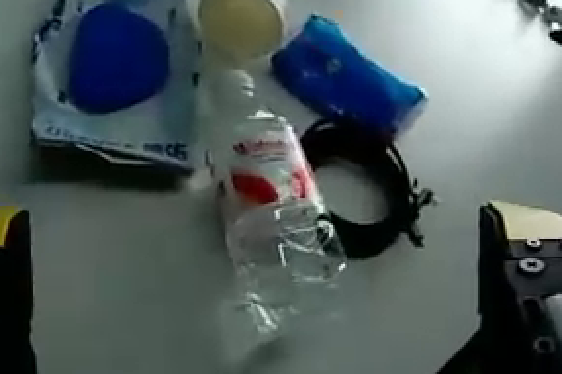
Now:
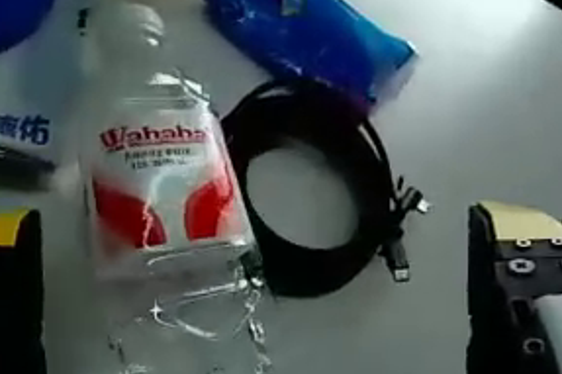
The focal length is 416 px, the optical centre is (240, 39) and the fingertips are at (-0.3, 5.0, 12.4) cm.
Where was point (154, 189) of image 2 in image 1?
[270, 172]
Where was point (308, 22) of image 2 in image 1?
[345, 78]
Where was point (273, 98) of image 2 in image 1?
[326, 130]
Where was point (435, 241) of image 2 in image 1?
[447, 229]
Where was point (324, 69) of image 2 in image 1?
[358, 110]
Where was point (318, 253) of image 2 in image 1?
[363, 227]
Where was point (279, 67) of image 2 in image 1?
[327, 110]
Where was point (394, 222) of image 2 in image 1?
[413, 210]
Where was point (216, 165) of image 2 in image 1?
[301, 161]
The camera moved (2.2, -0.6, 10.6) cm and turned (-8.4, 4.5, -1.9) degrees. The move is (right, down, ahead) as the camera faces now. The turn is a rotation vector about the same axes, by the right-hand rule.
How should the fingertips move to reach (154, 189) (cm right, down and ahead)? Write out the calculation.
In image 1: (270, 172)
Lens distortion: small
Without the rotation = (270, 172) rotated by (8.4, -4.5, 1.9) degrees = (233, 107)
Parallax in y = 107 - 189 = -82 px
Pixels from centre = 107 - 39 = 68 px
Depth = (focal length * move down - pixels from centre * move ahead) / parallax = (416 * (-0.6) - 68 * 10.6) / (-82) = (-249.6 - 720.8) / (-82) = -970.4 / (-82) = 11.8 cm
Right of the camera ≈ -2.6 cm
Down from the camera ≈ 4.5 cm
From the fingertips = (right, down, depth) - fingertips = (-2.6, 4.5, 11.8) - (-0.3, 5.0, 12.4) = (-2.3, -0.5, -0.6) cm
If I closed now, would that point be between the fingertips? maybe
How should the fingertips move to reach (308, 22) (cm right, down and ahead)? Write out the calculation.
In image 1: (345, 78)
Lens distortion: small
Without the rotation = (345, 78) rotated by (8.4, -4.5, 1.9) degrees = (310, 20)
Parallax in x = 310 - 308 = 2 px, too small to triangulate
Depth ≈ 27.1 cm
Right of the camera = (x - centre x) * depth / focal length = (308 - 240) * 27.1 / 416 = 4.4 cm
Down from the camera = (y - centre y) * depth / focal length = (22 - 39) * 27.1 / 416 = -1.1 cm
From the fingertips = (right, down, depth) - fingertips = (4.4, -1.1, 27.1) - (-0.3, 5.0, 12.4) = (4.7, -6.1, 14.7) cm
If I closed now, would that point be between the fingertips? no
